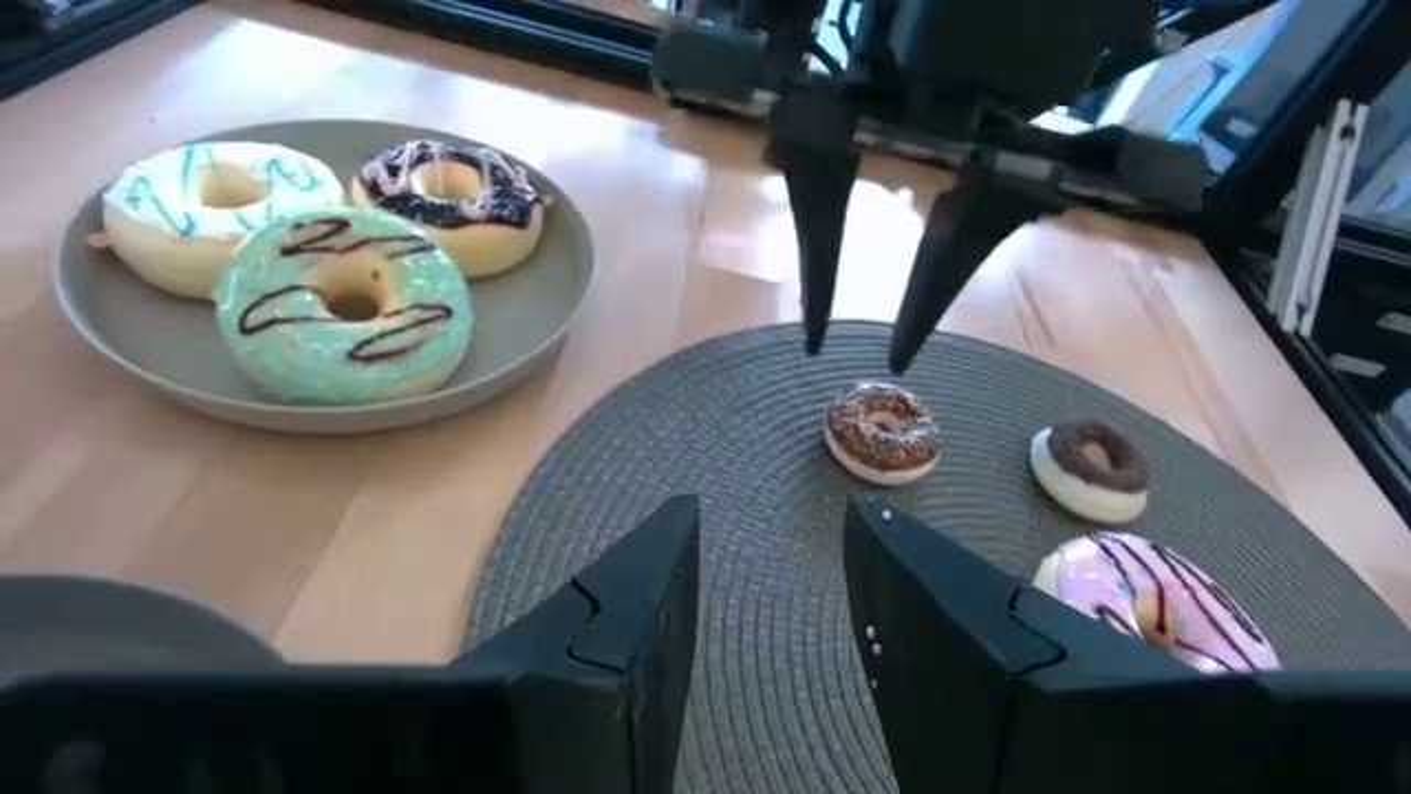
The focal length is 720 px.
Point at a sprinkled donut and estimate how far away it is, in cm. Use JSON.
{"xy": [878, 428], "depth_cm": 28.2}
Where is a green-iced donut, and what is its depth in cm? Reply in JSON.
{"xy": [380, 331], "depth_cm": 24.4}
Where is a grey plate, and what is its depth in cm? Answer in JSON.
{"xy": [148, 329], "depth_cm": 25.3}
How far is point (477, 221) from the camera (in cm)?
30.2
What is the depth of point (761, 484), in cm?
27.3
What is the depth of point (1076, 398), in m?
0.353
